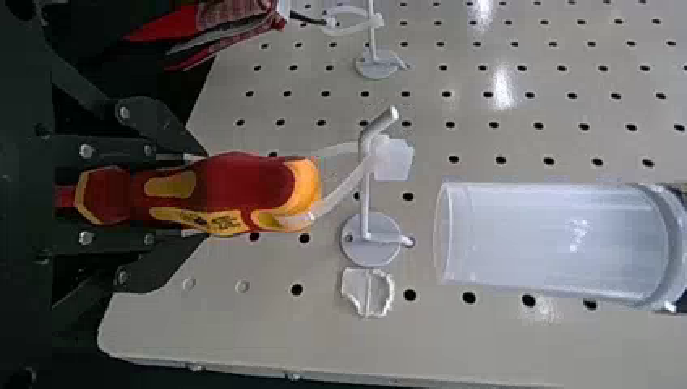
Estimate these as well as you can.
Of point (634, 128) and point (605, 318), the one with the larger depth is point (634, 128).
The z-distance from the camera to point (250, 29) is 21.3cm.
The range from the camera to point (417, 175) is 21.7cm.
